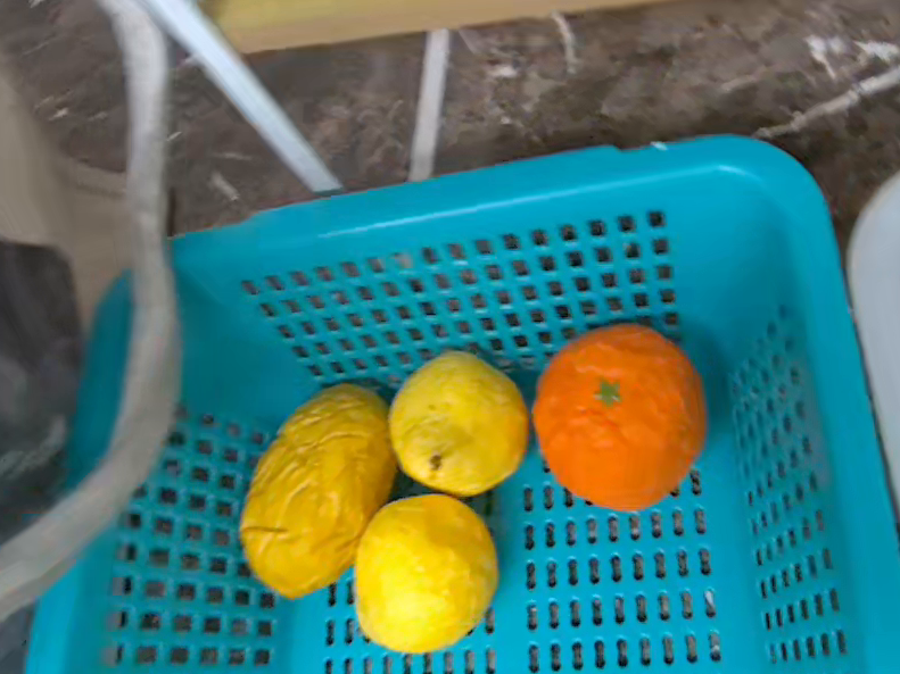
<question>Given a 9cm finger opening, is the yellow toy fruit seen at (462, 408) too wide?</question>
<answer>No</answer>
<question>is the orange fruit seen at (621, 413) too wide for a gripper opening of 3cm?</question>
<answer>Yes</answer>
<question>Seen in the photo, is the orange fruit seen at (621, 413) positioned left or right of the yellow toy fruit seen at (462, 408)?</question>
<answer>Right</answer>
